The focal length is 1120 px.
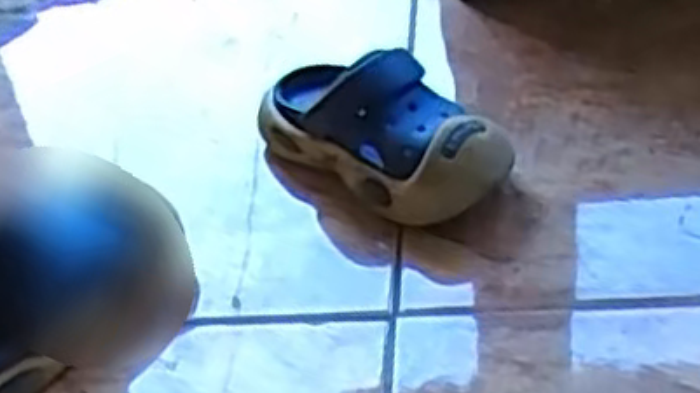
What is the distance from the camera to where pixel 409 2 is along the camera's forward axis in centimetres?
103.5

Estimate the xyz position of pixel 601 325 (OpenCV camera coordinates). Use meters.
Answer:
(0.146, 0.075, 0.641)

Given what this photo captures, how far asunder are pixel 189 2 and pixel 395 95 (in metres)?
0.397

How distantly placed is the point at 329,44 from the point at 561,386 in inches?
20.20

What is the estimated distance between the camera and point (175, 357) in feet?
2.148

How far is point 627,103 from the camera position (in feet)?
2.659

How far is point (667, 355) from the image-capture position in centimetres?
61.3

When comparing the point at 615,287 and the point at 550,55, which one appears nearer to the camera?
the point at 615,287

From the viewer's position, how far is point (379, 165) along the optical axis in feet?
2.382

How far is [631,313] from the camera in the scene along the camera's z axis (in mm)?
648

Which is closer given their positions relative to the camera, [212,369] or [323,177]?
[212,369]

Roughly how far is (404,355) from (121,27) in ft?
1.963

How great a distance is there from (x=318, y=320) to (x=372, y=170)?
0.368 feet

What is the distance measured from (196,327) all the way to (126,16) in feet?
1.713

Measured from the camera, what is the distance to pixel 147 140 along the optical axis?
110.9cm

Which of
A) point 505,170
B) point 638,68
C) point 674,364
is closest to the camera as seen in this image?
point 674,364

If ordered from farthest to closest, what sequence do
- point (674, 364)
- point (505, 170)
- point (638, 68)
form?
point (638, 68)
point (505, 170)
point (674, 364)

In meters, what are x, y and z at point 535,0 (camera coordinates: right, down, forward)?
(0.155, -0.163, 0.940)

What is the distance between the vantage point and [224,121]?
107.3 cm

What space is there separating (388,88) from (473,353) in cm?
19.7

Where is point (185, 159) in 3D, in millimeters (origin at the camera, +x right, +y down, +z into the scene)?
(-158, -35, 1096)

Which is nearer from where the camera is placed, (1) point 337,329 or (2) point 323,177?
(1) point 337,329

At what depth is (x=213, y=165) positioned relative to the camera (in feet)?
3.556
